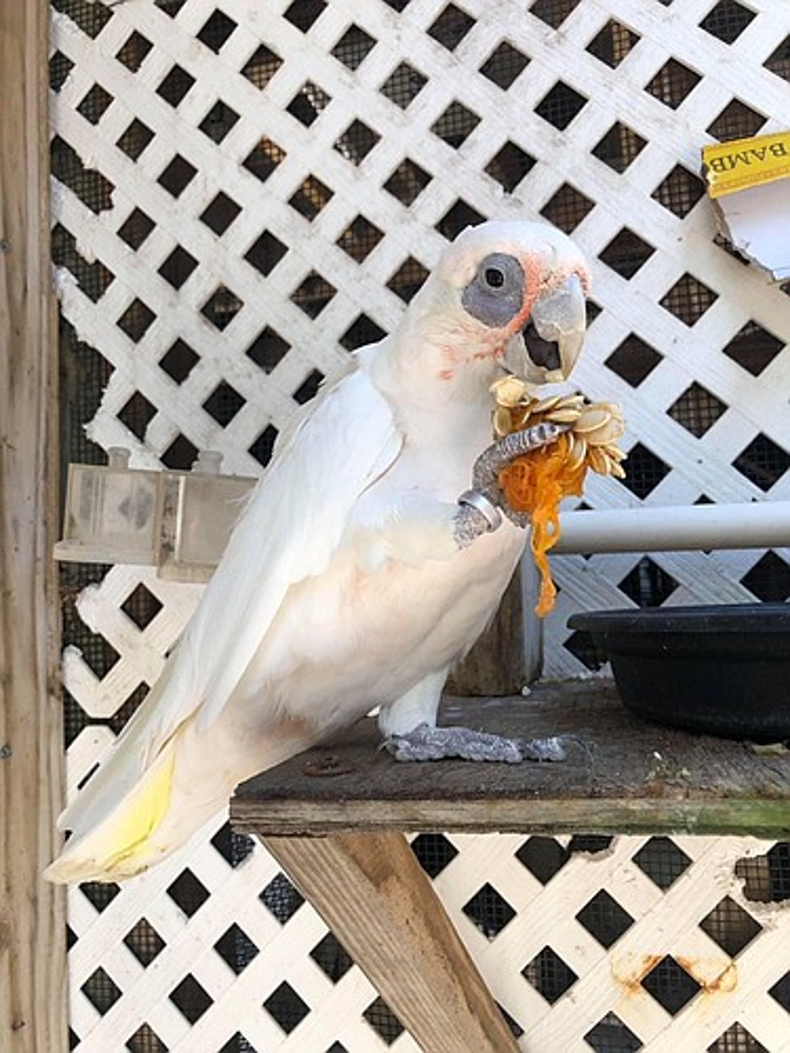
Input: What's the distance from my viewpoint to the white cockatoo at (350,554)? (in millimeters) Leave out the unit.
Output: 689
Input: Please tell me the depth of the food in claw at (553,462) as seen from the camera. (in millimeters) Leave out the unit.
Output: 623
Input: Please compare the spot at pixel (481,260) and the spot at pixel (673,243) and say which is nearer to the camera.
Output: spot at pixel (481,260)
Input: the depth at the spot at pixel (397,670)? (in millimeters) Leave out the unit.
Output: 731
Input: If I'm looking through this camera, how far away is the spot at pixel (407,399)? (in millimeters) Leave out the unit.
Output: 714
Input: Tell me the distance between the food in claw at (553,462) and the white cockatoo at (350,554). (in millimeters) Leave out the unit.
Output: 116
